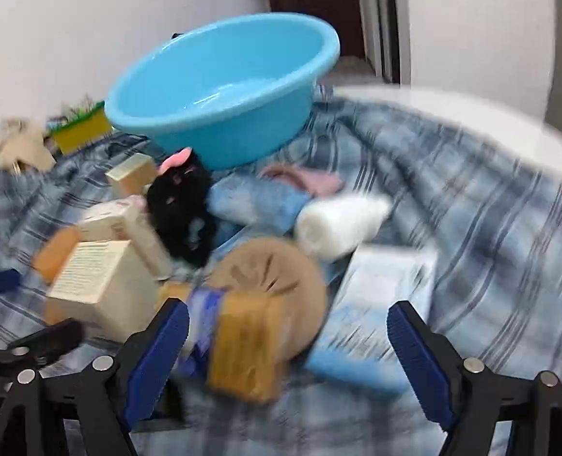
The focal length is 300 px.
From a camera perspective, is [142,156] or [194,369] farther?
[142,156]

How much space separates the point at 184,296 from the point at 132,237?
0.071 m

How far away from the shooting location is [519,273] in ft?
0.522

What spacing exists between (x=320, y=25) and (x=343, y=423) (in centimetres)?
41.1

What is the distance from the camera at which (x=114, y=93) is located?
31.8 cm

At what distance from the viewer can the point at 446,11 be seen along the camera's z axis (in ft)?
3.301

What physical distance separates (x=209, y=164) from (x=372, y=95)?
0.333 metres

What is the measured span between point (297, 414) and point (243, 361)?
0.150ft

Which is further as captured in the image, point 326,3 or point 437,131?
point 326,3

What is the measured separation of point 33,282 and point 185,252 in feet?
0.732

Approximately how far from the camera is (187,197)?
0.226 metres

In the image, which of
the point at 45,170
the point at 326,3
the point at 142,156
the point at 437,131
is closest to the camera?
the point at 437,131

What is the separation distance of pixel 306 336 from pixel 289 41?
0.405 m

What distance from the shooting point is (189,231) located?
9.72 inches

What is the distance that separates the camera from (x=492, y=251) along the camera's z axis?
0.608 ft

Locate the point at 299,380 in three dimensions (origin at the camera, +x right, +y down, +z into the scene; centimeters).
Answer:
(1.1, 9.0, 16.0)

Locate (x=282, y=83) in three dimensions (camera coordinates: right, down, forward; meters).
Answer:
(0.001, -0.128, 0.242)

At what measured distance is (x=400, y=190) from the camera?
233mm

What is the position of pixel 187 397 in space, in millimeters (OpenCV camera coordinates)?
(-60, 107, 161)

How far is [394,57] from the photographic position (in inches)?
84.16

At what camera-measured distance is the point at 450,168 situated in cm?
25.5

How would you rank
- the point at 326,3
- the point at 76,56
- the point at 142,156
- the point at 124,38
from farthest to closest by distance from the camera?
1. the point at 326,3
2. the point at 124,38
3. the point at 76,56
4. the point at 142,156

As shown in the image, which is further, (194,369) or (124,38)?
(124,38)
